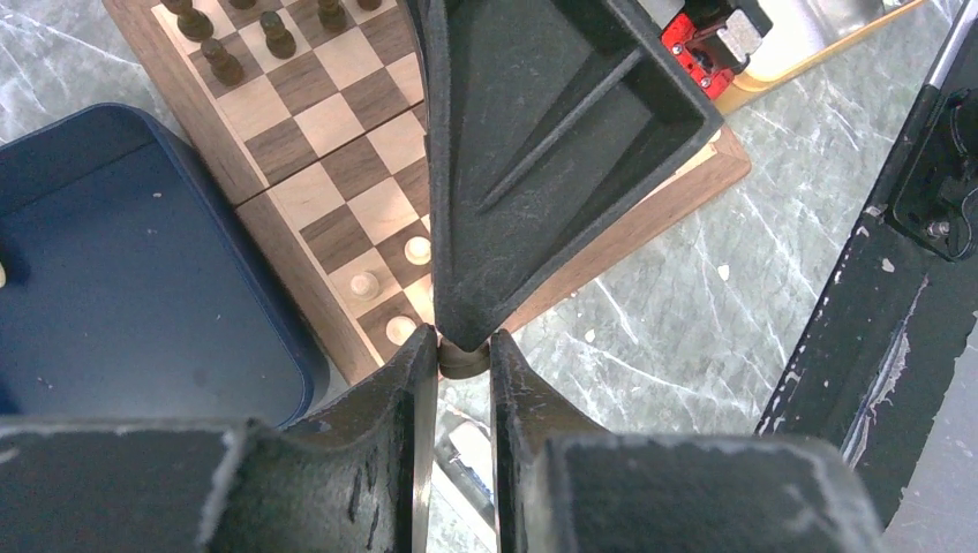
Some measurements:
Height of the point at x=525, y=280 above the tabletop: 19.8 centimeters
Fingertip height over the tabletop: 16.4 centimeters
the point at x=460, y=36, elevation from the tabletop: 21.2 centimeters
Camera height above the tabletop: 31.3 centimeters
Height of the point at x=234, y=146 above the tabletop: 2.6 centimeters
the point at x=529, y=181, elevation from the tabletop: 20.4 centimeters
